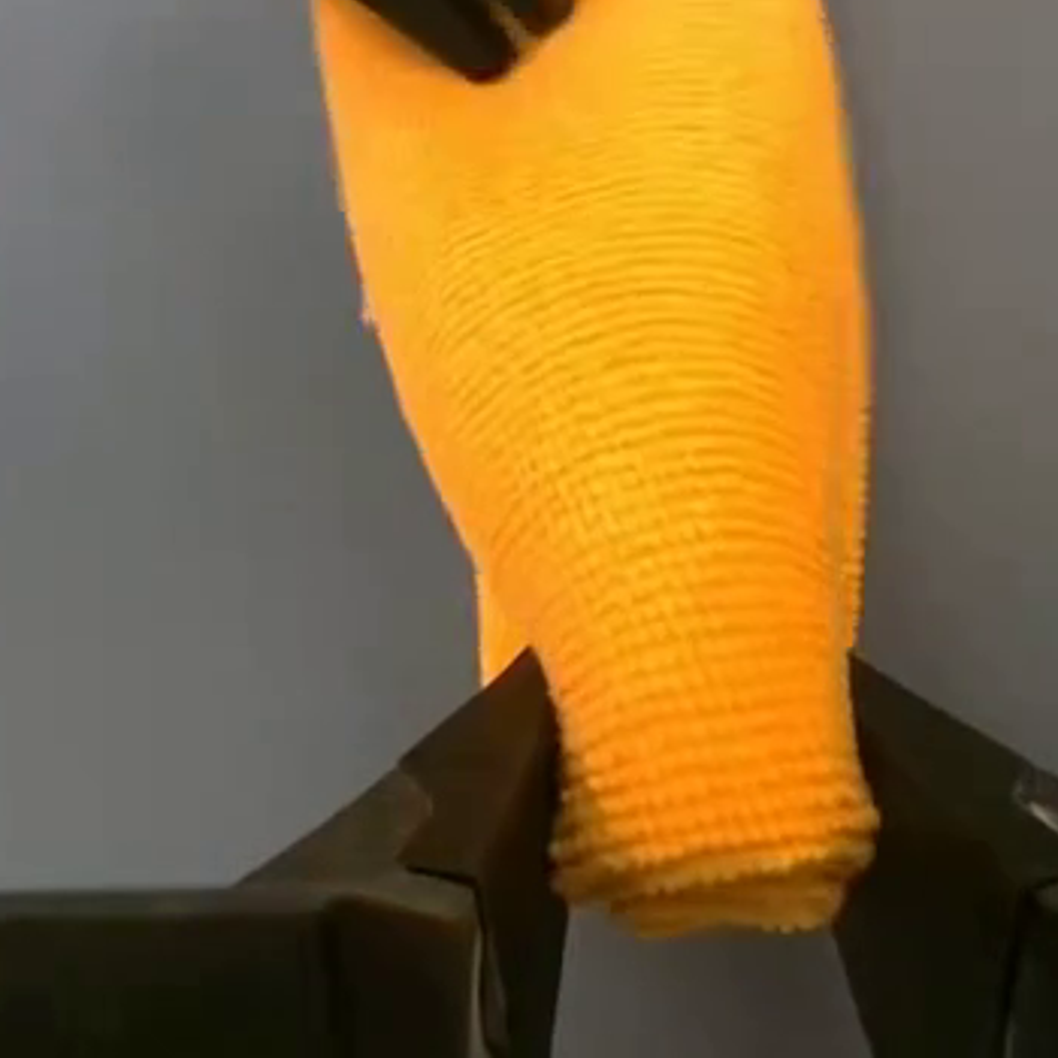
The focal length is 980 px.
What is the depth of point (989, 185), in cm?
12.7
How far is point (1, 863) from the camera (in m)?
0.141
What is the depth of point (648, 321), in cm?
9.9
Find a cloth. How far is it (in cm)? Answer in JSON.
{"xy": [603, 201], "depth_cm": 10.5}
